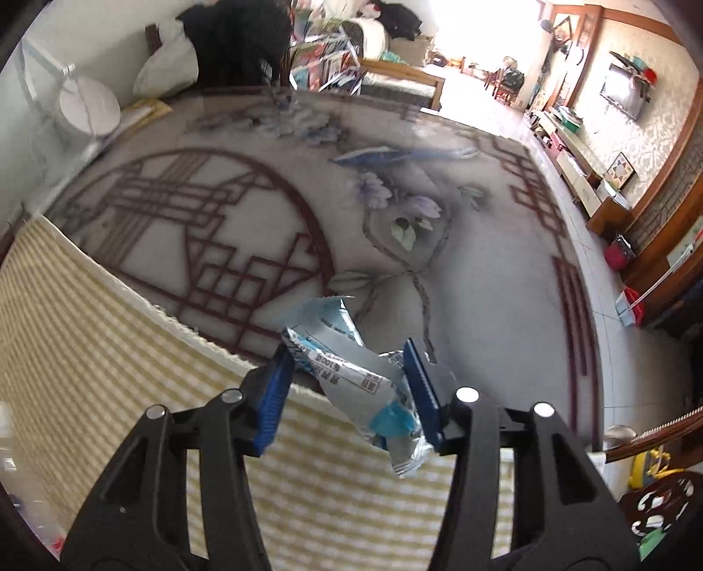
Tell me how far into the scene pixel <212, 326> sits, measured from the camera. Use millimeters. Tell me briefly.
Pixel <212, 326> sits about 150 mm away.

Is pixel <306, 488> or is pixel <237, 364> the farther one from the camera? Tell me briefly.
Probably pixel <237, 364>.

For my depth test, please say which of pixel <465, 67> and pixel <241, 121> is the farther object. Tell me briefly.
Pixel <465, 67>, by depth.

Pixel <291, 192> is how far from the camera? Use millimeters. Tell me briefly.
Around 223 mm.

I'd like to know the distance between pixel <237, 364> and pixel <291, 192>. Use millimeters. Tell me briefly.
~149 mm

